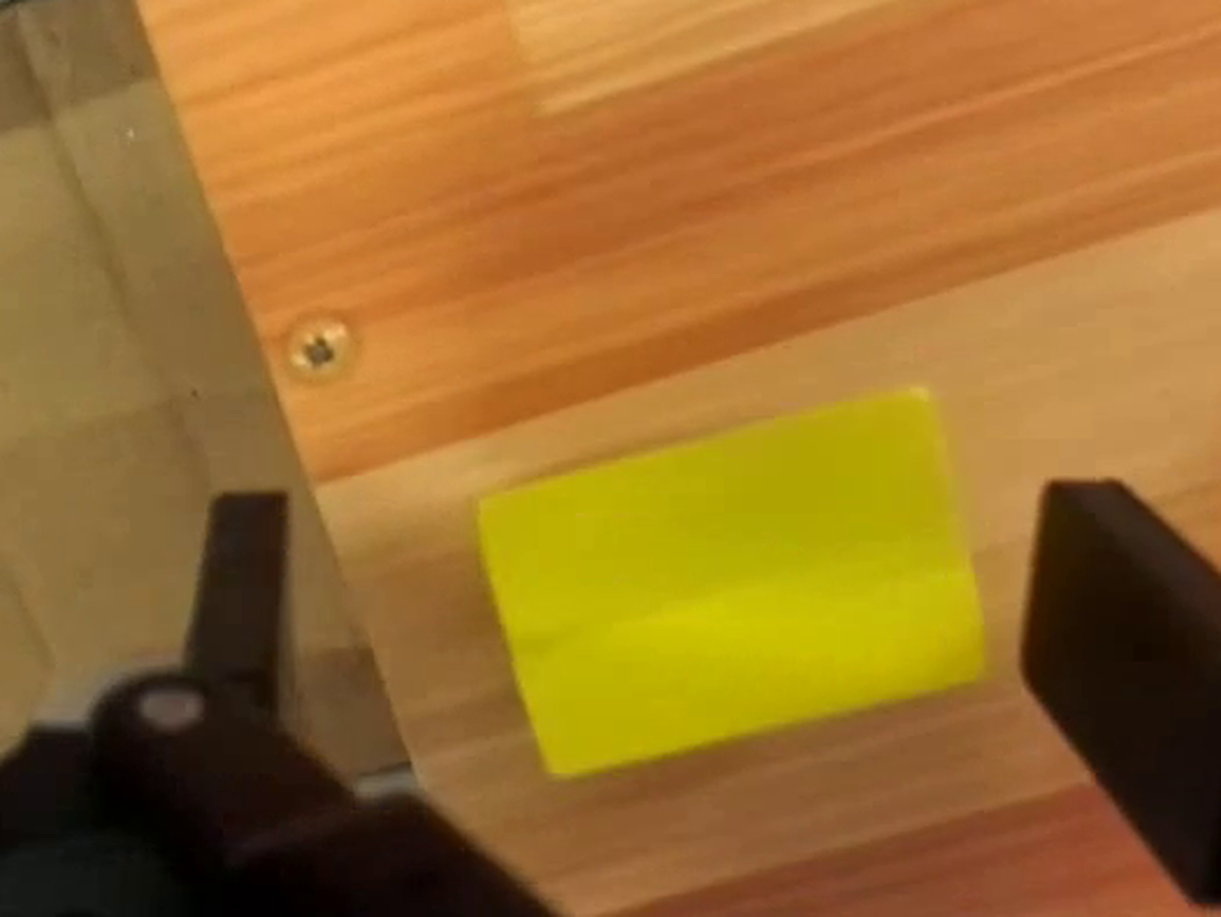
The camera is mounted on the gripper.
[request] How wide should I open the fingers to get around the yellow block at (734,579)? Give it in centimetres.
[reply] 3.6 cm
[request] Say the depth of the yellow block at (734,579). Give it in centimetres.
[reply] 19.3 cm
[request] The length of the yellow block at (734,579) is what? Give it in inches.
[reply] 2.1 in
